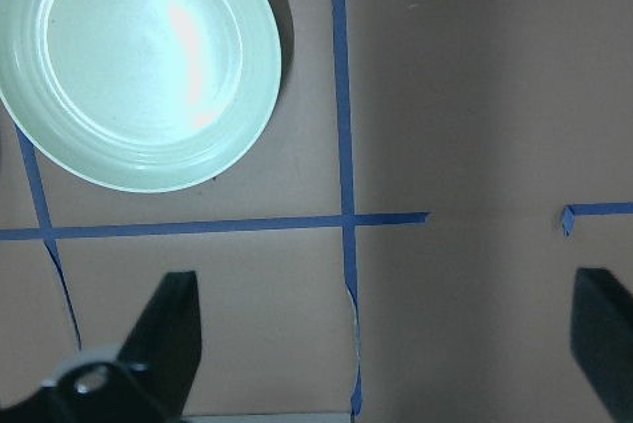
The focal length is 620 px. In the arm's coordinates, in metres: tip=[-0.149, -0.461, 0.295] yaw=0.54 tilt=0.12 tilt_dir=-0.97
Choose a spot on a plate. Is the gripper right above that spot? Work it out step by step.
Plate: at (132, 34)
Spot straight below the gripper: (360, 54)
Offset right in the picture ≈ -0.156 m
Offset up in the picture ≈ 0.019 m
Picture right, in the arm's axes = (cos(yaw), sin(yaw)) = (cos(0.54), sin(0.54)) = (0.858, 0.514)
Picture up, in the arm's axes = (-sin(yaw), cos(yaw)) = (-0.514, 0.858)
Move = offset right × picture right + offset up × picture up = -0.156 × (0.858, 0.514) + 0.019 × (-0.514, 0.858) = (-0.144, -0.064) m
New position = tip + move = (-0.149, -0.461) + (-0.144, -0.064) = (-0.293, -0.525) m
Length of the move = √((-0.144)² + (-0.064)²) = 0.158 m
Lined up (within 0.02 m)? 0.158 ≥ 0.02, so no
